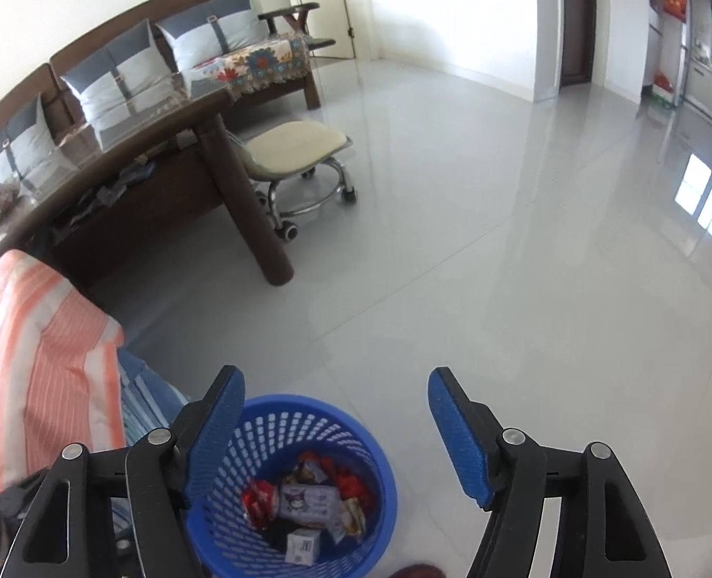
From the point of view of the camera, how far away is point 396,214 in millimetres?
897

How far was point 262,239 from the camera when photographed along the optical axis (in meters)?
0.689

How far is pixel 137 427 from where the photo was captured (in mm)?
401

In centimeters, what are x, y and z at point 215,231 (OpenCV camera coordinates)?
(-44.8, -18.7, 95.5)

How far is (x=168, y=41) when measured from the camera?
3.906 ft

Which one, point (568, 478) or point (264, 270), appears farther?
point (264, 270)

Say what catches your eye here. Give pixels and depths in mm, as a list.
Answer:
- sofa (154, 56): 1183 mm
- table (128, 149): 394 mm
- stool (296, 149): 780 mm

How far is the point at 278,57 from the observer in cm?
119.0

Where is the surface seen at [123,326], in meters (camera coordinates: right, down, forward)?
(-0.675, 0.113, 0.760)

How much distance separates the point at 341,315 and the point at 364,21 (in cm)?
252.9

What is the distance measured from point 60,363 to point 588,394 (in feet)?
2.833

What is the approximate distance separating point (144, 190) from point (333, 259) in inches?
21.84

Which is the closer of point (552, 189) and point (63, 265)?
point (63, 265)

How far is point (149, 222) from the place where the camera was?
0.757 m

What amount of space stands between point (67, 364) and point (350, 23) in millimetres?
2951

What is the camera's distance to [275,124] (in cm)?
145.8

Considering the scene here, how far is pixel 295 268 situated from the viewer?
2.671 feet
